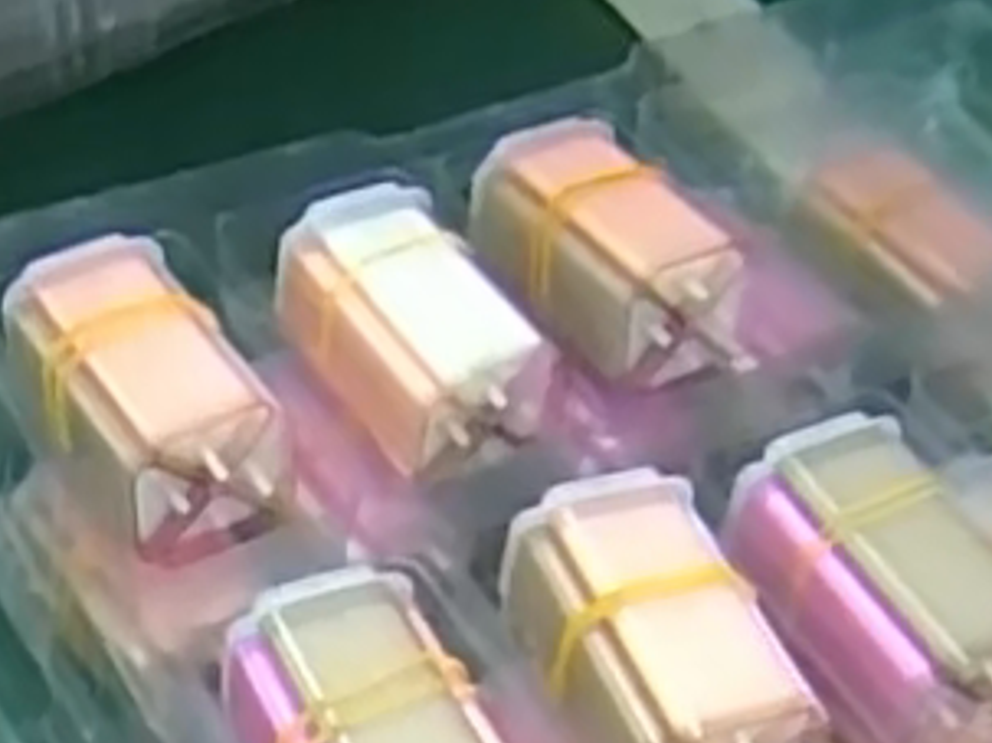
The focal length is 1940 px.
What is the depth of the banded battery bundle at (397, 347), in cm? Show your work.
Endpoints: (308, 207), (505, 448)
Real size: about 6.3 cm
Size in pixels = sqrt((505 - 308)^2 + (448 - 207)^2) = 311 px
Distance from the camera = focal length * real size / size in pixels = 1940 * 6.3 / 311 = 39.3 cm
